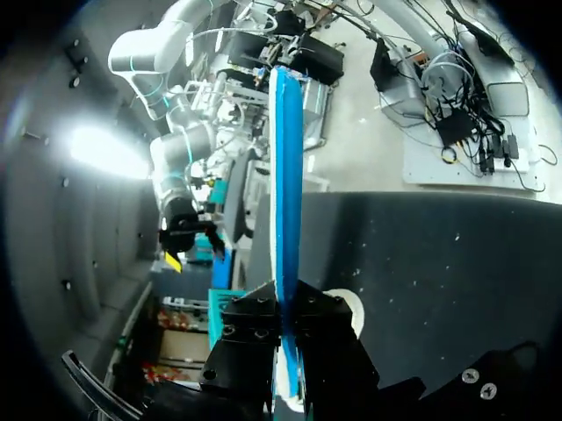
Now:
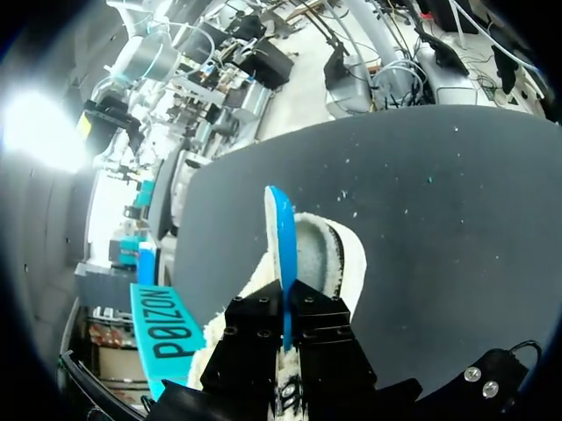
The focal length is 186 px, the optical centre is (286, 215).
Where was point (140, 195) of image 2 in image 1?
[213, 191]
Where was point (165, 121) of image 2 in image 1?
[229, 122]
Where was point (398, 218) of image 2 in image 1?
[385, 302]
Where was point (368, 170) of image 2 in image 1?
[377, 257]
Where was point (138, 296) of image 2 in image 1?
[216, 299]
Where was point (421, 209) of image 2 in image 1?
[402, 302]
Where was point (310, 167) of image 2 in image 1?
[341, 238]
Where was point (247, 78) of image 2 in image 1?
[301, 77]
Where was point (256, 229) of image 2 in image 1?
[306, 271]
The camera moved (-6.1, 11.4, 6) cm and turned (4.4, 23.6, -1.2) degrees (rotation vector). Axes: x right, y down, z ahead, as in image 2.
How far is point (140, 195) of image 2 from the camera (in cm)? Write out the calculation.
Same point in image 1: (213, 191)
Lens distortion: too large to triangulate
Depth by eye ~ 207.9 cm
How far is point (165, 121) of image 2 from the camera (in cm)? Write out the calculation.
Same point in image 1: (229, 122)
Lens distortion: too large to triangulate
Depth by eye ~ 258.2 cm
